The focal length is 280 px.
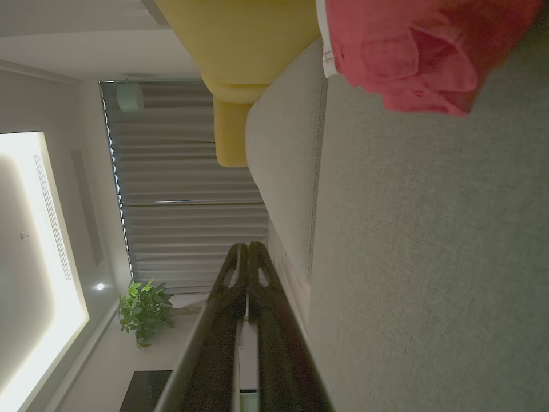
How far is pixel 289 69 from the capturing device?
738 mm

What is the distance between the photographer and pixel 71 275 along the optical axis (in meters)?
2.771

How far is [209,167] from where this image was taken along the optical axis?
3681mm

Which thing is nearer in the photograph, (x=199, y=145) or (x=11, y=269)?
(x=11, y=269)

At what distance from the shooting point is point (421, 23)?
11.0 cm

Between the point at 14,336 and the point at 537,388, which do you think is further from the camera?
the point at 14,336

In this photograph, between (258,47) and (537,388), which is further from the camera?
(258,47)

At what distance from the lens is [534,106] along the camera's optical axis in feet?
0.402

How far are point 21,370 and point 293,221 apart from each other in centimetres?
285.0

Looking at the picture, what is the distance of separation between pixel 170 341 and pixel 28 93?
295.9 centimetres

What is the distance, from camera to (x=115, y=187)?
11.704 ft

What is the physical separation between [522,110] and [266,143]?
93.9 centimetres

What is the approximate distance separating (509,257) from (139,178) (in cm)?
396.8

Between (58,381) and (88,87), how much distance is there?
3289mm

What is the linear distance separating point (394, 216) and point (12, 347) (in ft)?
9.884

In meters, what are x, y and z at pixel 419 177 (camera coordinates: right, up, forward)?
(0.090, 0.018, 0.188)

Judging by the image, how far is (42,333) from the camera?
2290mm

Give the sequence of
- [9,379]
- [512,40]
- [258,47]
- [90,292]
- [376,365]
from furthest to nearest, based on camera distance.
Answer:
1. [90,292]
2. [9,379]
3. [258,47]
4. [376,365]
5. [512,40]

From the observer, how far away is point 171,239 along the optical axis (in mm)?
3876

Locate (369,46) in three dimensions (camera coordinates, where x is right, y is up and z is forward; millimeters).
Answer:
(47, 80, 152)

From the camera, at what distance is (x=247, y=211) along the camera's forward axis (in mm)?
3909

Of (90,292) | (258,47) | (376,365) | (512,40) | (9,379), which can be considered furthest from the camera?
(90,292)

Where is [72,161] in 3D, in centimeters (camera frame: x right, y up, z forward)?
(-232.4, 52.0, 305.0)
